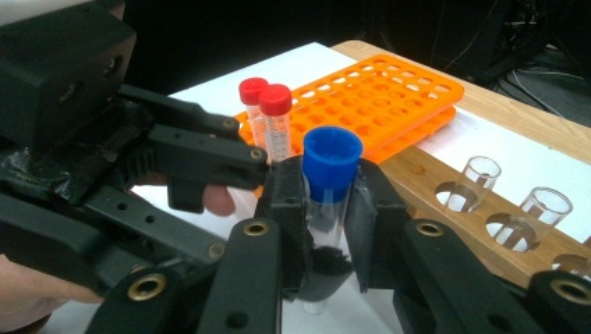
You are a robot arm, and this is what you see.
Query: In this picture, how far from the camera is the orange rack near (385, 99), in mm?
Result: Roughly 310 millimeters.
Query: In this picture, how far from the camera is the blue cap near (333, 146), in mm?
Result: Roughly 79 millimeters.
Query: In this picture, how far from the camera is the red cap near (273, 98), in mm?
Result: Roughly 185 millimeters.
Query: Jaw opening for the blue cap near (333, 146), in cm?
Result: Roughly 1.3 centimeters.
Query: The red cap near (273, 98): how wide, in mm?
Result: Roughly 19 millimeters.
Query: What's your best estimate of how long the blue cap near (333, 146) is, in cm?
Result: Roughly 1.9 centimeters.
